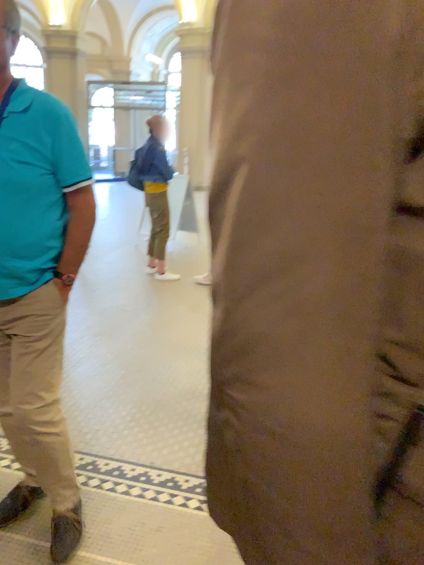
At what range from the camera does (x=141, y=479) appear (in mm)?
2020

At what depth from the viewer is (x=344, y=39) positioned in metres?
0.32

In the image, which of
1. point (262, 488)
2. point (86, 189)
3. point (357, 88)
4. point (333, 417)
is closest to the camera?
point (357, 88)

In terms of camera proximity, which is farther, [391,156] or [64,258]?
[64,258]

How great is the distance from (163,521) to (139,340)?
5.71 feet

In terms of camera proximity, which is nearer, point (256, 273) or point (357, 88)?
point (357, 88)

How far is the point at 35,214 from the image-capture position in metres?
1.42

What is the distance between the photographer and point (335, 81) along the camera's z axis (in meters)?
0.33

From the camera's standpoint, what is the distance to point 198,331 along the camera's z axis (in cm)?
363

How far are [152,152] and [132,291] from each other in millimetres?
1380

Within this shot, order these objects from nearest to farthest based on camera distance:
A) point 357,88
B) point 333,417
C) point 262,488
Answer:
1. point 357,88
2. point 333,417
3. point 262,488

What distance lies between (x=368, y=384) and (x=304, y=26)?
0.26m

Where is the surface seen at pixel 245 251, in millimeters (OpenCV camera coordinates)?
(26, -23, 377)

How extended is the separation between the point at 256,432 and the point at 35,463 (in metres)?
1.78

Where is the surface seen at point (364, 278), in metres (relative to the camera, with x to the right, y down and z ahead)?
(0.11, 0.00, 0.34)

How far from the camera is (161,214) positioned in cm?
492

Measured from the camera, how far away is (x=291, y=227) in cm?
35

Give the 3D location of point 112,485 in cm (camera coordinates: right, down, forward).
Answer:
(-42, 86, 199)

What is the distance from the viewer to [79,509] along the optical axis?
1.77 metres

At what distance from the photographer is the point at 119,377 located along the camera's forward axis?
2.88 m

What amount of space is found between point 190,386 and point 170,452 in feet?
2.09

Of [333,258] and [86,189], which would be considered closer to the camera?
[333,258]

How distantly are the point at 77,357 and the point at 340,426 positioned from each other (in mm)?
2994
